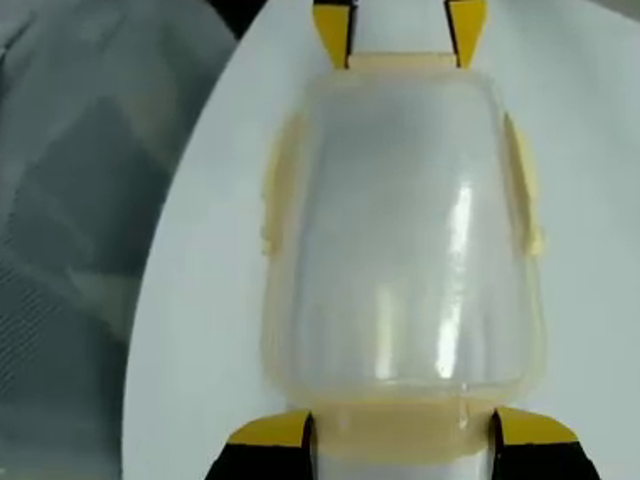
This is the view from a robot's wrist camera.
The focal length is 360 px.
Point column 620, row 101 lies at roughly 10.9 inches from the camera.
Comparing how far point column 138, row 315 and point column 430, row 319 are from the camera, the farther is point column 138, row 315.
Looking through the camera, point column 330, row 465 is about 7.2 inches away.
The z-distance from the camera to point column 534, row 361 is 7.2 inches.
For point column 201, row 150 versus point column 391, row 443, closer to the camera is point column 391, row 443.
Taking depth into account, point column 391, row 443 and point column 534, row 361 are 5.4 inches apart.
